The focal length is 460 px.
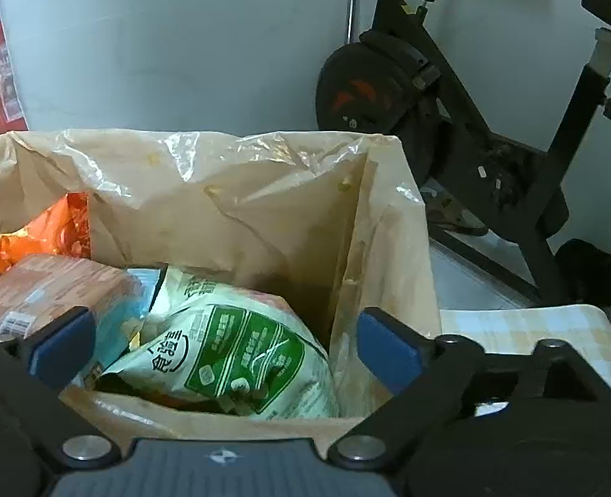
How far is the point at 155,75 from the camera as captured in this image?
1156 millimetres

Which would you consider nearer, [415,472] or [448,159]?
[415,472]

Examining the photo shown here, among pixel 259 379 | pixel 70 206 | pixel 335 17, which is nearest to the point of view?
pixel 259 379

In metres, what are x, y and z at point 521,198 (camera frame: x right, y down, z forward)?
(0.533, -0.107, 1.050)

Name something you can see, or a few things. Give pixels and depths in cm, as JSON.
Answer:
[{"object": "bag-lined box", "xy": [391, 223], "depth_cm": 21.8}, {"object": "green packet", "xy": [246, 355], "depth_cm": 26.0}]

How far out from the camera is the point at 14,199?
0.31 meters

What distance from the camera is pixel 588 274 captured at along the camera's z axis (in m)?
1.12

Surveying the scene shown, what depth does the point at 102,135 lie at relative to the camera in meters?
0.30

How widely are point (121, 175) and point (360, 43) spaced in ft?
3.62

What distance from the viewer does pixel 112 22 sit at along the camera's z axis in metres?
1.00

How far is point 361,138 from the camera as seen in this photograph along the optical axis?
0.902ft

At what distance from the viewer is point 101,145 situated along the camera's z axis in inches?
11.68

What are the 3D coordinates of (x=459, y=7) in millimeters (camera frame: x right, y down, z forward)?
(489, -691, 1207)

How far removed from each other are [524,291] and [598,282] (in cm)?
22.3

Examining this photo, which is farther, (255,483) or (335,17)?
(335,17)

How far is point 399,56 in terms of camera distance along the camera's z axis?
3.713 ft

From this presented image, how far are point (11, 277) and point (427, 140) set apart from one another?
1149mm

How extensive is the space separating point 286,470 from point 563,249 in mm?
1371
